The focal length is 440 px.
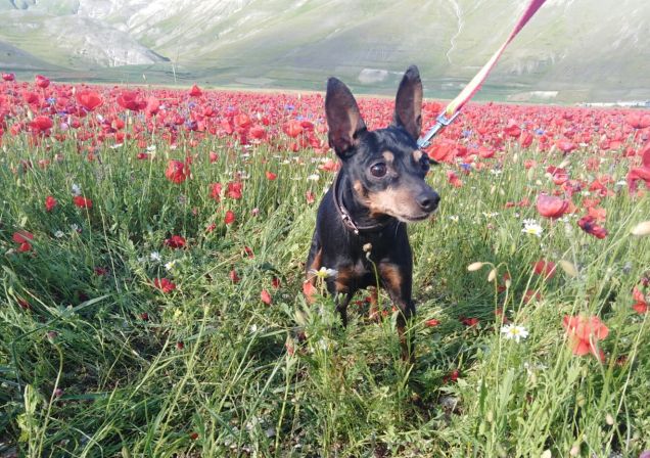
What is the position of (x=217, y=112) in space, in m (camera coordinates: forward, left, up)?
(4.64, 1.14, 1.23)

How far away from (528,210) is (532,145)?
113 inches

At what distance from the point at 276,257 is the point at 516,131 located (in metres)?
1.95

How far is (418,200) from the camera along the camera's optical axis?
6.32 feet

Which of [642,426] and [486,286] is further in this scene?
[486,286]

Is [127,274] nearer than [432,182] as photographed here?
Yes

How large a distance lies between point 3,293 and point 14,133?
189 centimetres

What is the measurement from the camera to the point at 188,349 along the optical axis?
203 centimetres

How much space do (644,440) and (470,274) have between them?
1587 millimetres

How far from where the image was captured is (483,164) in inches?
160

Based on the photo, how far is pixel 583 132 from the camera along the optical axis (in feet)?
18.6

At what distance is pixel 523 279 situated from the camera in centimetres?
285

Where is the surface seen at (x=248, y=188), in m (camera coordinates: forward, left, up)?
(3.70, 0.64, 0.34)

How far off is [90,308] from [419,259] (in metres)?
2.09

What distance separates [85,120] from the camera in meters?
4.52

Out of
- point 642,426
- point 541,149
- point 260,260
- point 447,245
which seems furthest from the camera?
point 541,149

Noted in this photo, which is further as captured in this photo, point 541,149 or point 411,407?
point 541,149

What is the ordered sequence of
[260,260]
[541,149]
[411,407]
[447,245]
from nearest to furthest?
1. [411,407]
2. [260,260]
3. [447,245]
4. [541,149]

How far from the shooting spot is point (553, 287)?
258 cm

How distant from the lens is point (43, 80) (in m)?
3.66

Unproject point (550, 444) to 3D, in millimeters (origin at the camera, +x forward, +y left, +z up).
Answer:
(1609, -827, -789)

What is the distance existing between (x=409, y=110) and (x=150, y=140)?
9.69 ft

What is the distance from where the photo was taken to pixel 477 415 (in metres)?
1.48
